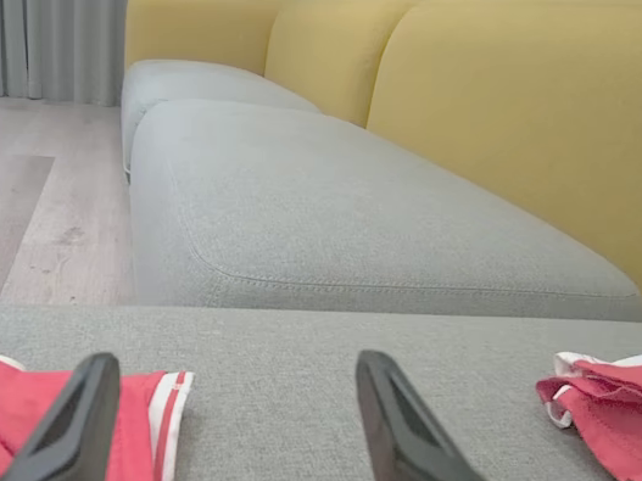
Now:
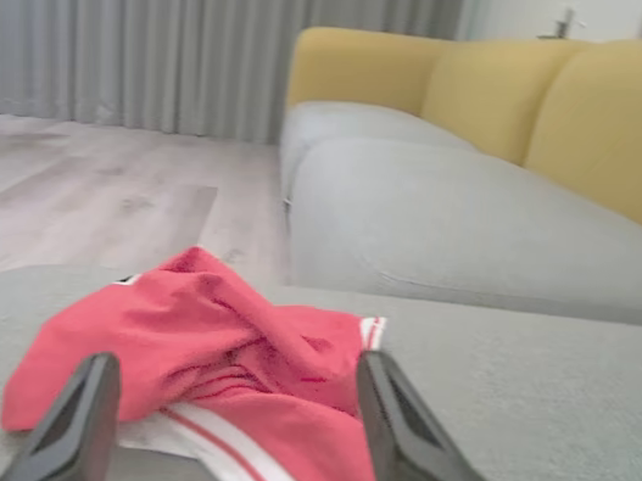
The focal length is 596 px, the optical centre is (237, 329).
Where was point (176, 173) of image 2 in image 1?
[5, 143]
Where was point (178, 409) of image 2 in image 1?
out of view
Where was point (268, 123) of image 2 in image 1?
[109, 83]
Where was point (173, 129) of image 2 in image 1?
[2, 92]
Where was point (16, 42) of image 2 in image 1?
out of view
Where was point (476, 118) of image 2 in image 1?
[318, 77]
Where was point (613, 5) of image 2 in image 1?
out of view
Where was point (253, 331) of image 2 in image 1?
out of view
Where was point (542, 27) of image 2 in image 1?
out of view
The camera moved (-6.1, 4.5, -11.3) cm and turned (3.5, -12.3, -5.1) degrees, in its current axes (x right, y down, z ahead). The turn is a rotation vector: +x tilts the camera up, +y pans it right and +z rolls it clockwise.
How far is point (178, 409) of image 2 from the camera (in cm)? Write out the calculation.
Match in image 1: out of view, so can't triangulate
Depth by eye ~ 27.4 cm
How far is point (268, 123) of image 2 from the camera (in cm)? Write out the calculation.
Match in image 1: (109, 83)
Lens distortion: small
Corrected for the turn = (109, 83) rotated by (-3.5, 12.3, 5.1) degrees = (260, 124)
Disparity in x = 260 - 268 = -8 px, too small to triangulate
Depth by eye ~ 365.1 cm
